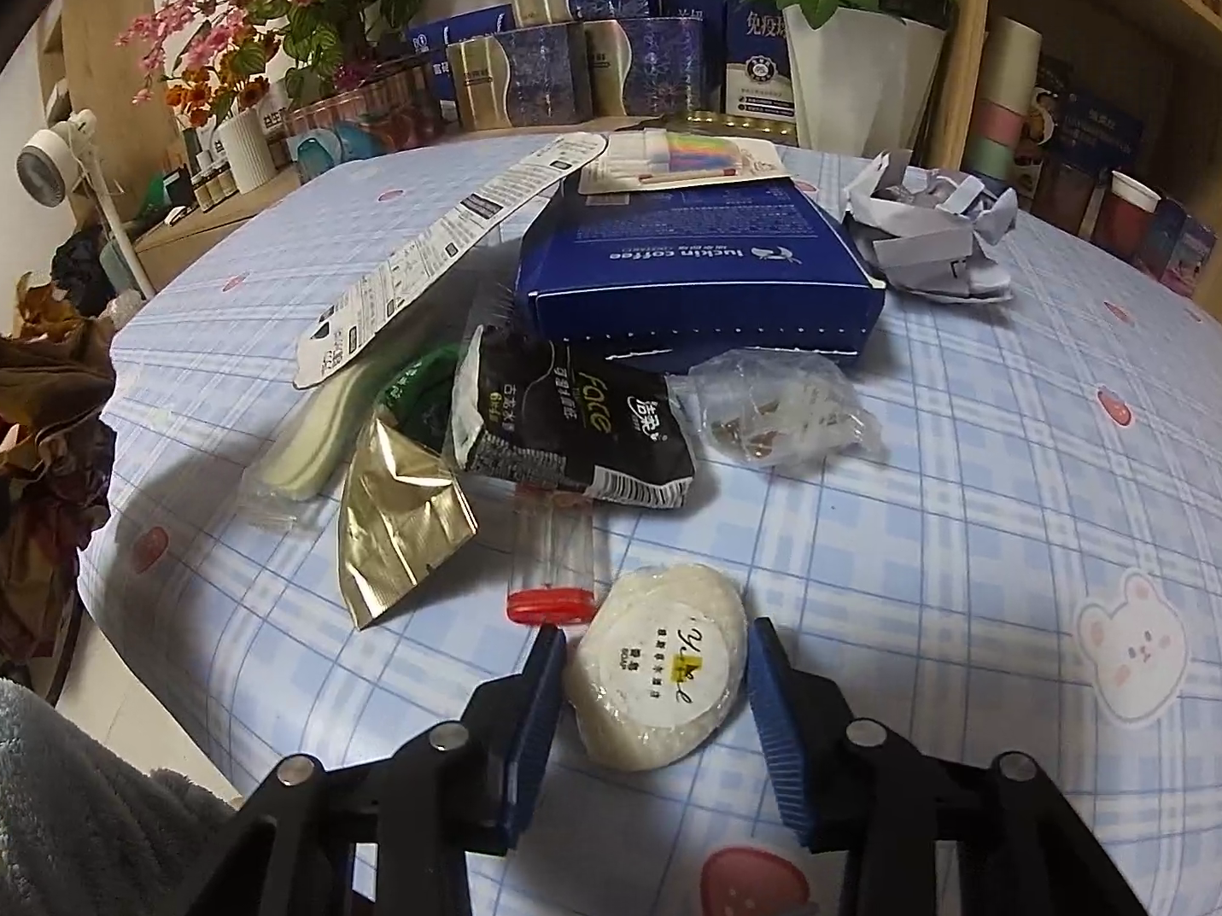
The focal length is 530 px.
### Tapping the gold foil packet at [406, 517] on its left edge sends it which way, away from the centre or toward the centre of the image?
toward the centre

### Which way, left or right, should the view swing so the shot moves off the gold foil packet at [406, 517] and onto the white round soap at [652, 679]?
right

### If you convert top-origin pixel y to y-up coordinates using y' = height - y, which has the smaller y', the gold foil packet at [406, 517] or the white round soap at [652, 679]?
the white round soap

